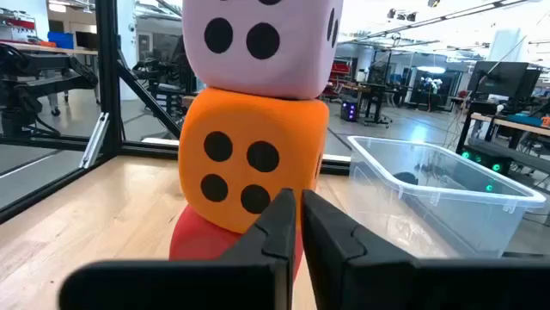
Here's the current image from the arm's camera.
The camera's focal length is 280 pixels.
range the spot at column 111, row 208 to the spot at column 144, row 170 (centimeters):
18
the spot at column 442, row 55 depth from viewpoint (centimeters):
518
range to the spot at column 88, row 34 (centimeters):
479
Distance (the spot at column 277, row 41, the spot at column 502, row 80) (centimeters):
444
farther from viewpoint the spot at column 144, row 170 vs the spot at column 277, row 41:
spot at column 144, row 170
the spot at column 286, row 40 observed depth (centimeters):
13
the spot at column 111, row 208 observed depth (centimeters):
47
